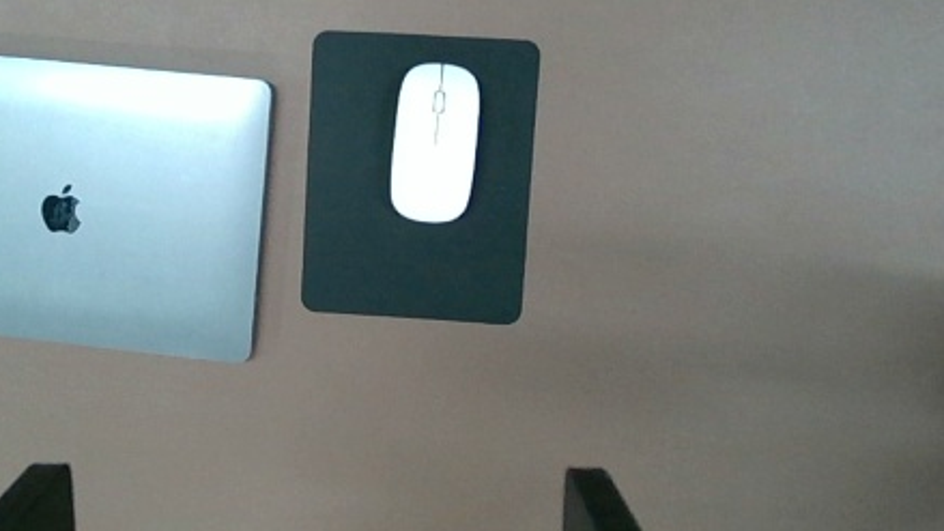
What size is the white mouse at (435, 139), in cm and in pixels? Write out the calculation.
Physical size ≈ 11.5 cm
Endpoints: (426, 222), (444, 64)
Size in pixels = √((444 − 426)² + (222 − 64)²) = 159 px
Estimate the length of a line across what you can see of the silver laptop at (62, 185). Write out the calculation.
Physical size ≈ 21.0 cm
Endpoints: (49, 337), (74, 63)
Size in pixels = √((74 − 49)² + (337 − 63)²) = 275 px
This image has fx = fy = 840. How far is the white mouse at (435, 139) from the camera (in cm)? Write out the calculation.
Distance = focal length × physical size / size in pixels = 840 × 11.5 / 159 = 60.8 cm
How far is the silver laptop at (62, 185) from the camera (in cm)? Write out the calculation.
Distance = focal length × physical size / size in pixels = 840 × 21.0 / 275 = 64.1 cm
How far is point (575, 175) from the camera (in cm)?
60.9
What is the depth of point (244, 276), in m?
0.625
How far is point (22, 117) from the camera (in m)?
0.621
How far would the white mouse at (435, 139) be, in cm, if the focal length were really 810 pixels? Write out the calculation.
Distance = focal length × physical size / size in pixels = 810 × 11.5 / 159 = 58.6 cm
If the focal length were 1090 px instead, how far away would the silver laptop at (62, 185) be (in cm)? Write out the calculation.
Distance = focal length × physical size / size in pixels = 1090 × 21.0 / 275 = 83.2 cm
